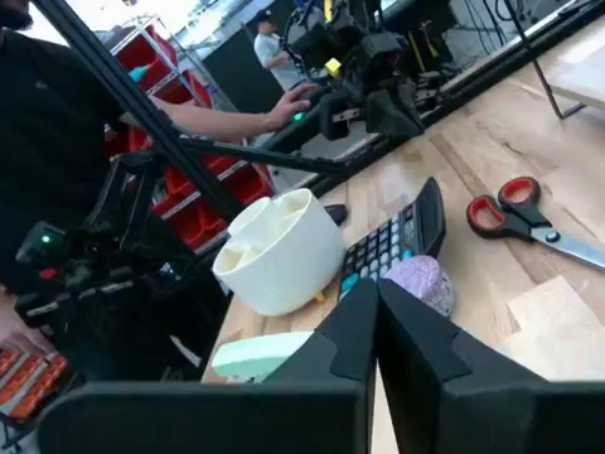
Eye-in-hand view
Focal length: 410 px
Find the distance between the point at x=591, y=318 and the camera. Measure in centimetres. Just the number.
23.3

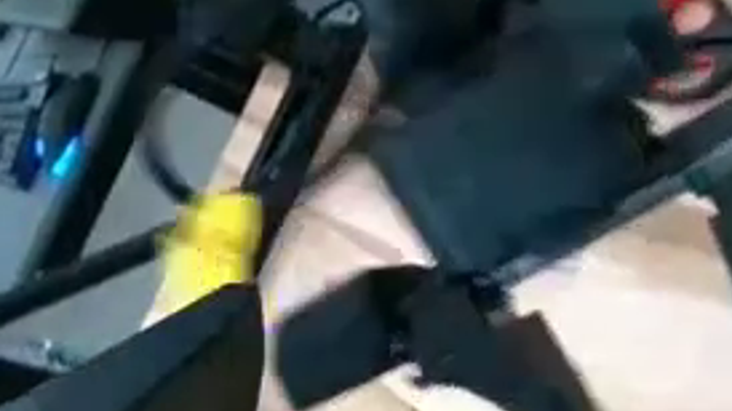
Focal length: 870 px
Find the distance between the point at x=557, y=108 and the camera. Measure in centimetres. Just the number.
18.9

